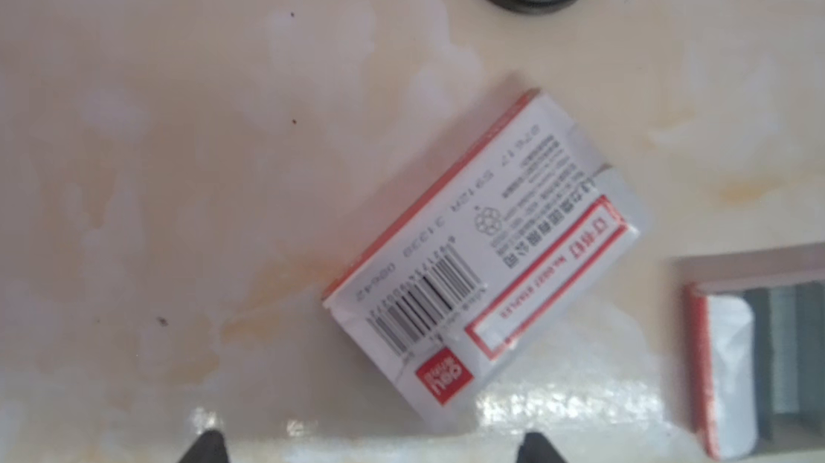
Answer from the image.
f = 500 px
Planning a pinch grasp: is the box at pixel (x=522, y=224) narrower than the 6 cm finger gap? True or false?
True
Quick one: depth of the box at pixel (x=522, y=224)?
11.3 cm
